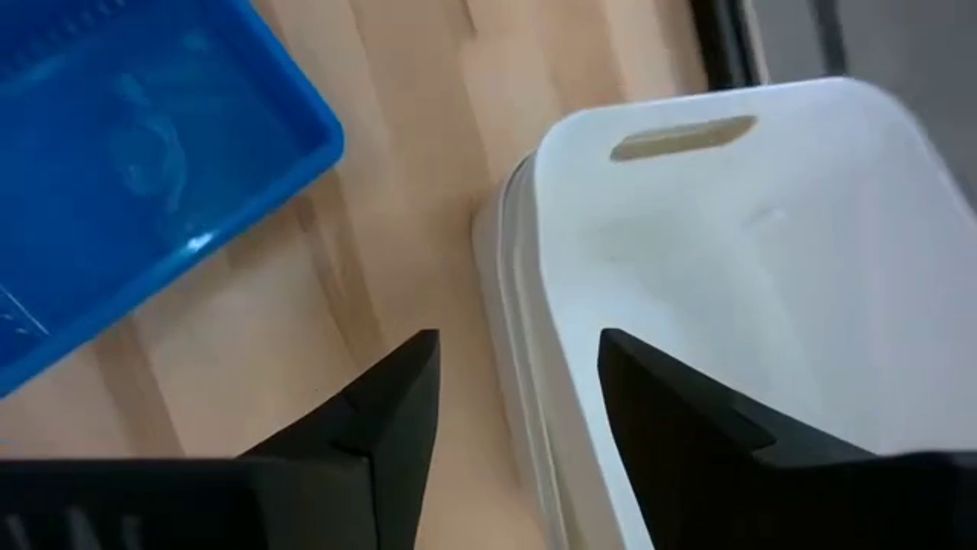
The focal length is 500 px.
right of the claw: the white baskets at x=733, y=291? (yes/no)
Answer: yes
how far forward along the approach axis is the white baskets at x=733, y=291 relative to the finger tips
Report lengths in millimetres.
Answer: The white baskets at x=733, y=291: 161 mm.
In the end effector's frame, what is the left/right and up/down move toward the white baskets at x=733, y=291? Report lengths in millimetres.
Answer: You'd move 127 mm right and 50 mm down.
